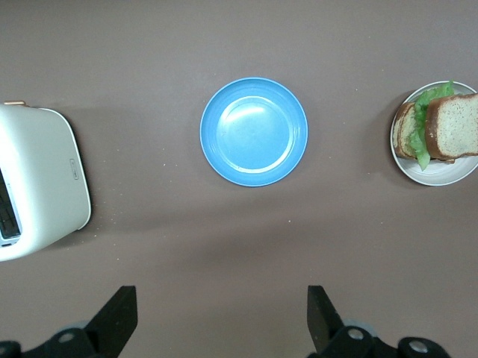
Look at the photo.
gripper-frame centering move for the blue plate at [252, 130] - Right by 1.2 in, up by 4.9 in
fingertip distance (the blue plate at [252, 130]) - 16.2 in
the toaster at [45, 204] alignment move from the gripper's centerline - Left by 10.8 in, up by 0.3 in
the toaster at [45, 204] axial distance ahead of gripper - 9.9 in
